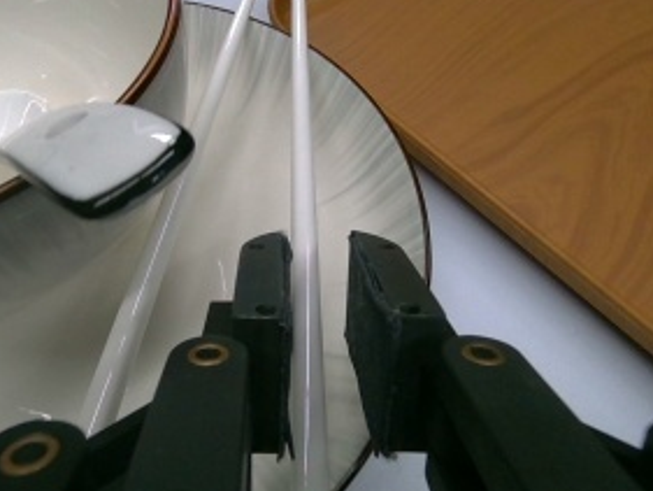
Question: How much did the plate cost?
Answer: The photo doesn't show what the plate cost, so I can't tell.

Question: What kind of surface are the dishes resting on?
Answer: They are on a plain, pale surface that looks white or light lavender.

Question: Tell me: point (182, 403) or point (368, 19), which is nearer the camera?
Answer: point (182, 403)

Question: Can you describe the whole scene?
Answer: A black two-fingered gripper reaches over a pale plate with a dark rim, with one of two long white sticks between its fingers. At the left there is part of a brown-rimmed bowl and a glossy white piece with a black edge. A brown wood-grain board or tray fills the upper right.

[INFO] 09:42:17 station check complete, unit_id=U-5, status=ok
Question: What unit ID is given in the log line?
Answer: The unit ID in the log line is U-5.

